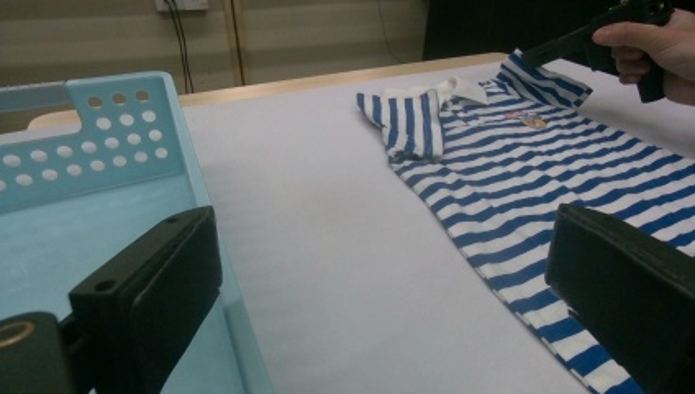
- farther from camera: the surface at (x=381, y=235) or the surface at (x=584, y=340)? Reply in plain English.
- The surface at (x=381, y=235) is more distant.
- Depth to the surface at (x=230, y=156), please. Reply in plain English.
- It's 32.9 centimetres away.
- How far off is the surface at (x=133, y=17) from whoever took this picture? Reply in plain English.
- Roughly 116.7 centimetres from the viewpoint.
